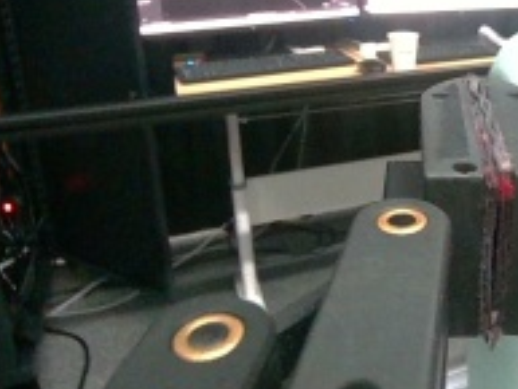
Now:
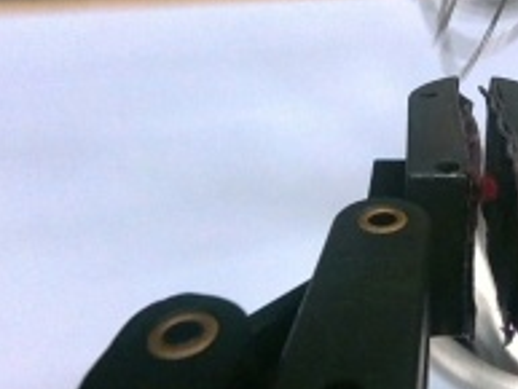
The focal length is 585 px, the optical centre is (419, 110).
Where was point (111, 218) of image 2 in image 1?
out of view
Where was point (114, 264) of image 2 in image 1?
out of view
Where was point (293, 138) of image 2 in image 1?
out of view
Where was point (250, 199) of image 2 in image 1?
out of view
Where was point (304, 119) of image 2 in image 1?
out of view
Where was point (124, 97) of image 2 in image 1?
out of view
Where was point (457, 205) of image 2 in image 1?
on the gripper
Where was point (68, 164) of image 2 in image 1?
out of view
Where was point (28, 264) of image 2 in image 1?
out of view
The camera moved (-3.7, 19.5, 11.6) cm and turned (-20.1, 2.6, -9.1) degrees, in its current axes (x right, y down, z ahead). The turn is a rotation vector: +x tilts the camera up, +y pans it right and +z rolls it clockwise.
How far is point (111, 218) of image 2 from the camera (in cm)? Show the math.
Match in image 1: out of view, so can't triangulate
Depth by eye ~ 23.6 cm
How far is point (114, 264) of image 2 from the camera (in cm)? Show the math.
Match in image 1: out of view, so can't triangulate
Depth by eye ~ 22.0 cm
